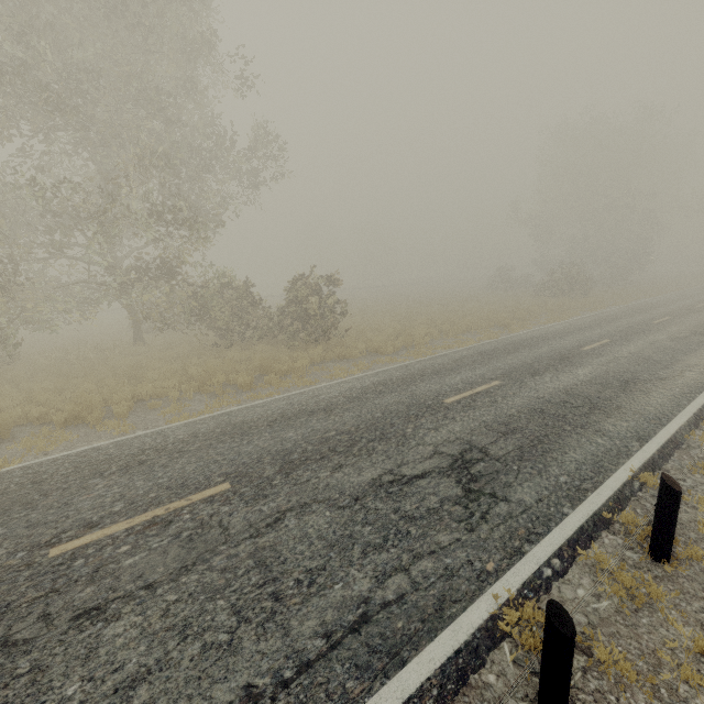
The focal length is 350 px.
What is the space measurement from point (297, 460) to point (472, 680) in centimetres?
388

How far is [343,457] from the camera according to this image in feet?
20.5

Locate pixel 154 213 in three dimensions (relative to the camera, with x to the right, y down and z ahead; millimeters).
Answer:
(-7205, -5037, 12844)

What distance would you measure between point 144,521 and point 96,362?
1262 cm

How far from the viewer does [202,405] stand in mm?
10008

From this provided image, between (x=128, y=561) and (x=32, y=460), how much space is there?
5.10 meters

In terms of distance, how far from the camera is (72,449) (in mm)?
7715

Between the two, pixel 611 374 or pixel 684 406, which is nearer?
pixel 684 406

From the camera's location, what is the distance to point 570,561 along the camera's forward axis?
13.5 ft

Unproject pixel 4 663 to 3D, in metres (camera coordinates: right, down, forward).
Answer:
(-3.09, 2.78, 3.13)

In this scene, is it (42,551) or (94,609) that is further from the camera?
(42,551)

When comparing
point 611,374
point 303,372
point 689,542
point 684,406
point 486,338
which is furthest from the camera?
point 486,338

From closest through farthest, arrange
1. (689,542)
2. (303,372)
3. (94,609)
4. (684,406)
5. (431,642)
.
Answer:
1. (431,642)
2. (94,609)
3. (689,542)
4. (684,406)
5. (303,372)

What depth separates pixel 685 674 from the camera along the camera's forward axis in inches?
116

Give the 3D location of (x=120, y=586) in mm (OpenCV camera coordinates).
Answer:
(-2536, 2572, 3855)

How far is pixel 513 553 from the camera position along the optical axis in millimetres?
4133

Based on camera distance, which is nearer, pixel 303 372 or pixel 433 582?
pixel 433 582

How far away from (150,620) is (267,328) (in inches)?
542

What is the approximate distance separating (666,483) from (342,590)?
12.3ft

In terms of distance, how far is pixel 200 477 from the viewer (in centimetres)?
586

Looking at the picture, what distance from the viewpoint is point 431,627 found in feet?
11.0
